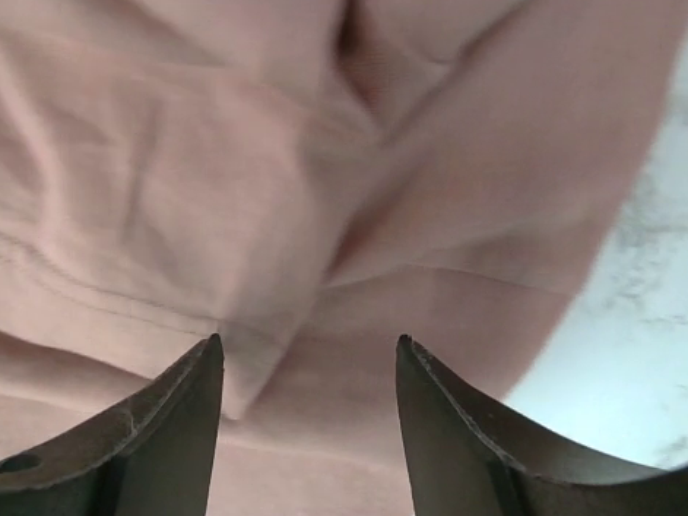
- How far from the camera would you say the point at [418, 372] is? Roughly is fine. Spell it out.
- Twelve centimetres
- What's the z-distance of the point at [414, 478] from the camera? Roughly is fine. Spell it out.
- Twelve centimetres
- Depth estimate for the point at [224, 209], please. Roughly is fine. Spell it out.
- Thirteen centimetres
